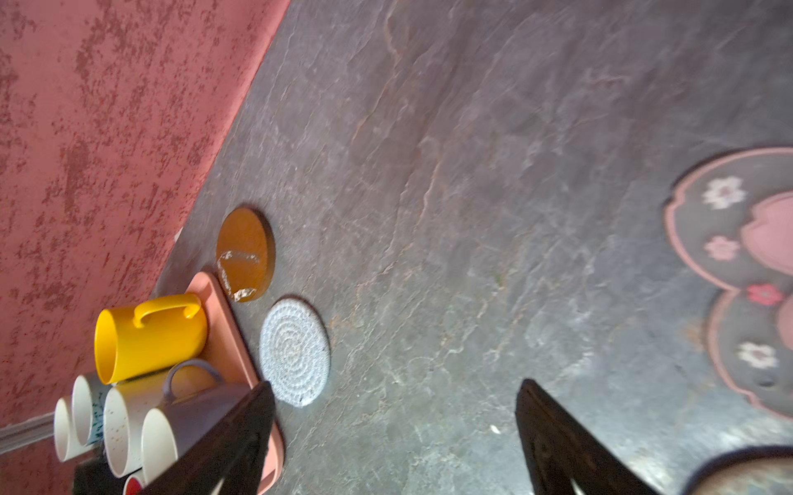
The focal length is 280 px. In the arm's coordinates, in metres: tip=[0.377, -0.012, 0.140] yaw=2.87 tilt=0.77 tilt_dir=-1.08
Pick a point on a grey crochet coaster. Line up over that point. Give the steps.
Grey crochet coaster: pixel (293, 342)
Where the gripper would land: (487, 324)
Gap right in the picture: about -0.200 m
Gap up in the picture: about -0.039 m
Picture right, in the arm's axes = (cos(yaw), sin(yaw)) = (cos(2.87), sin(2.87)) = (-0.963, 0.268)
Picture up, in the arm's axes = (-sin(yaw), cos(yaw)) = (-0.268, -0.963)
Move = gap right * picture right + gap up * picture up = -0.200 * (-0.963, 0.268) + (-0.039) * (-0.268, -0.963) = (0.203, -0.016) m
Goal = tip + move = (0.377, -0.012) + (0.203, -0.016) = (0.580, -0.028) m
Length of the move = sqrt(0.203^2 + (-0.016)^2) = 0.204 m
Lined up already (within 0.02 m)? 0.204 >= 0.02, so no
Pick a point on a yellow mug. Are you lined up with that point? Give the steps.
Yellow mug: pixel (153, 335)
Where the gripper would land: (487, 324)
Gap right in the picture: about -0.370 m
Gap up in the picture: about -0.041 m
Picture right, in the arm's axes = (cos(yaw), sin(yaw)) = (cos(2.87), sin(2.87)) = (-0.963, 0.268)
Picture up, in the arm's axes = (-sin(yaw), cos(yaw)) = (-0.268, -0.963)
Move = gap right * picture right + gap up * picture up = -0.370 * (-0.963, 0.268) + (-0.041) * (-0.268, -0.963) = (0.367, -0.060) m
Goal = tip + move = (0.377, -0.012) + (0.367, -0.060) = (0.744, -0.072) m
Length of the move = sqrt(0.367^2 + (-0.060)^2) = 0.372 m
Lined up (within 0.02 m)? 0.372 >= 0.02, so no
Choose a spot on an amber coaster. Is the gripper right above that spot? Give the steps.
Amber coaster: pixel (246, 243)
Where the gripper would land: (487, 324)
Gap right in the picture: about -0.277 m
Gap up in the picture: about 0.063 m
Picture right, in the arm's axes = (cos(yaw), sin(yaw)) = (cos(2.87), sin(2.87)) = (-0.963, 0.268)
Picture up, in the arm's axes = (-sin(yaw), cos(yaw)) = (-0.268, -0.963)
Move = gap right * picture right + gap up * picture up = -0.277 * (-0.963, 0.268) + 0.063 * (-0.268, -0.963) = (0.250, -0.135) m
Goal = tip + move = (0.377, -0.012) + (0.250, -0.135) = (0.627, -0.147) m
Length of the move = sqrt(0.250^2 + (-0.135)^2) = 0.284 m
Lined up (within 0.02 m)? 0.284 >= 0.02, so no
